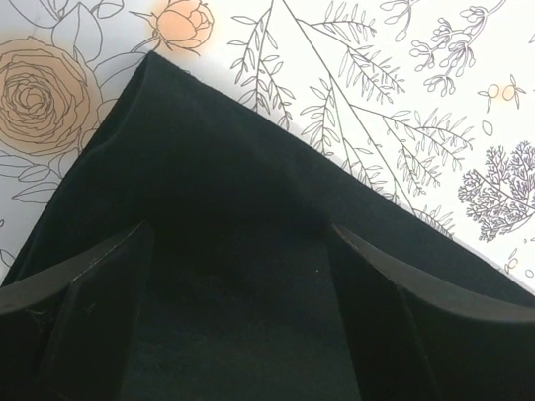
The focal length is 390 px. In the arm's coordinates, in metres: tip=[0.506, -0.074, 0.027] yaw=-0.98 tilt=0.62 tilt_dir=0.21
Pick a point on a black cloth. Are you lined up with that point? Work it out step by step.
Black cloth: pixel (241, 339)
Spot straight below the gripper: (231, 224)
Gap right in the picture ≈ 0.005 m
Gap up in the picture ≈ -0.057 m
Picture right, in the arm's axes = (cos(yaw), sin(yaw)) = (cos(-0.98), sin(-0.98)) = (0.557, -0.830)
Picture up, in the arm's axes = (-sin(yaw), cos(yaw)) = (0.830, 0.557)
Move = gap right * picture right + gap up * picture up = 0.005 * (0.557, -0.830) + (-0.057) * (0.830, 0.557) = (-0.045, -0.036) m
Goal = tip + move = (0.506, -0.074) + (-0.045, -0.036) = (0.461, -0.110) m
Distance to move = sqrt((-0.045)^2 + (-0.036)^2) = 0.058 m
Lined up (within 0.02 m)? 0.058 >= 0.02, so no
